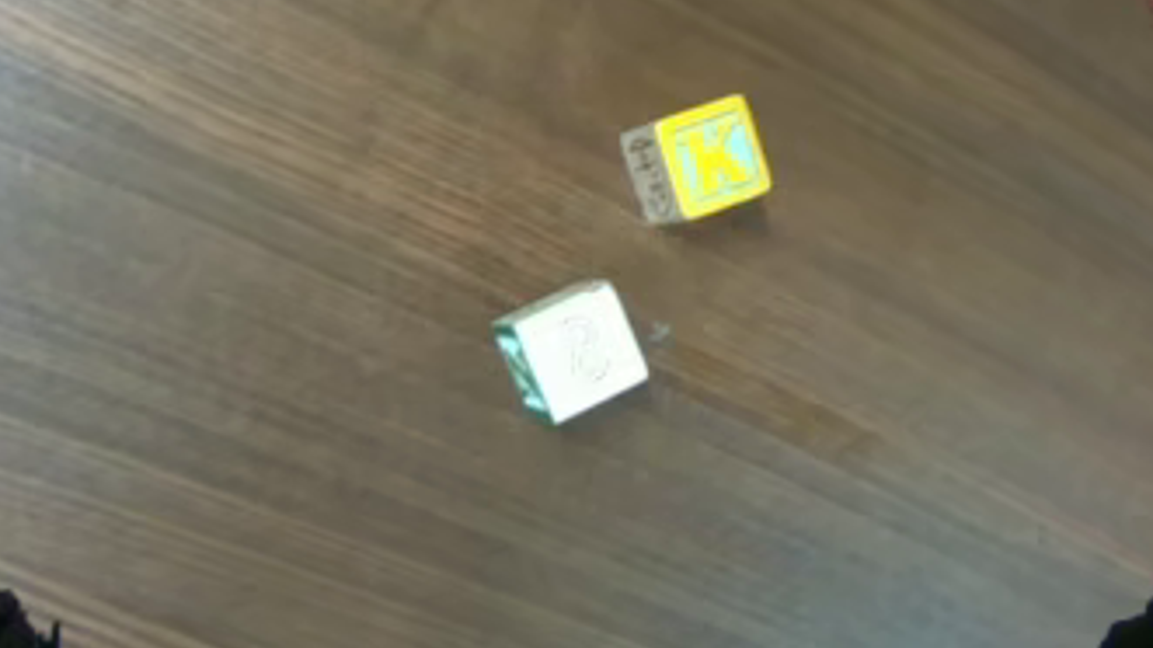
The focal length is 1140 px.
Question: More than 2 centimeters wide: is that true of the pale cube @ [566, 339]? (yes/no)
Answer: Yes.

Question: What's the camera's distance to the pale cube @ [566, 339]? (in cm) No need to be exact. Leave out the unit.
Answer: 31

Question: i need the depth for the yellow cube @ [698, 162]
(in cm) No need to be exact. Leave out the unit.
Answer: 32

